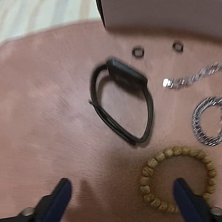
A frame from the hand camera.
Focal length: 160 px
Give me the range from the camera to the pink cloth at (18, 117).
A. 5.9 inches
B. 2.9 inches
A.
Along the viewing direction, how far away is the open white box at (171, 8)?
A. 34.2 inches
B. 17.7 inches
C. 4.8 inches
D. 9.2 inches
C.
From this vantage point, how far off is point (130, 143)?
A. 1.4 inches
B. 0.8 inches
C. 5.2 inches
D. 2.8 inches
C.
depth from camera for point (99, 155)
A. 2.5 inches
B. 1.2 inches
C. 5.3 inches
C.
